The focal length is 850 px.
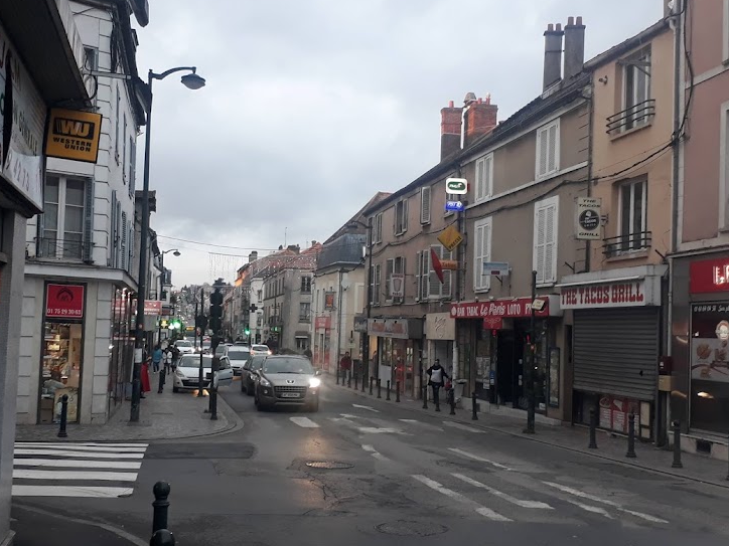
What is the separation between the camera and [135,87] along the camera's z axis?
26.7 metres

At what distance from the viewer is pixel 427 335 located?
33.7 metres

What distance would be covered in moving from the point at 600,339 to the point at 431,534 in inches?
500

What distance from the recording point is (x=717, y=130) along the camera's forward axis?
17.2 m

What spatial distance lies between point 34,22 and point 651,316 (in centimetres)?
1588

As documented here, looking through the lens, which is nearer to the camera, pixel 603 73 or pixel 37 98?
pixel 37 98

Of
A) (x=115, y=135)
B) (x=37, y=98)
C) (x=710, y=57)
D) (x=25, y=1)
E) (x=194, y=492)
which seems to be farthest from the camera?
(x=115, y=135)

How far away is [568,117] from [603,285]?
5500 millimetres

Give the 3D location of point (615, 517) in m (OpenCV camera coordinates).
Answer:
(3.03, 2.96, 10.34)

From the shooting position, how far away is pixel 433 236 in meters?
33.6

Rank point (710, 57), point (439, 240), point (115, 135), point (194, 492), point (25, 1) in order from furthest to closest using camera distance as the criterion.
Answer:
point (439, 240)
point (115, 135)
point (710, 57)
point (194, 492)
point (25, 1)

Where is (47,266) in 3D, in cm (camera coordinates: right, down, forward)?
(-707, -13, 1882)

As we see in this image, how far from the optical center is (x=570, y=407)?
2255cm

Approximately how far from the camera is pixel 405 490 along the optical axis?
1195 centimetres

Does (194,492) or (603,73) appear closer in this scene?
(194,492)

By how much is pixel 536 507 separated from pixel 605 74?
13.6 m

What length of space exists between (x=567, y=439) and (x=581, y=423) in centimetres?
296

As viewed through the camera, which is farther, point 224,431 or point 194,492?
point 224,431

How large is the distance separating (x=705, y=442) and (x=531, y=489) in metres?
6.54

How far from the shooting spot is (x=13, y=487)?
38.2 ft

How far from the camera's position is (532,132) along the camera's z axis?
25.4 m

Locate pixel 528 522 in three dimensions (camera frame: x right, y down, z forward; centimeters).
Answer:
(190, 290, 991)

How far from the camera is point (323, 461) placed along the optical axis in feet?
48.3
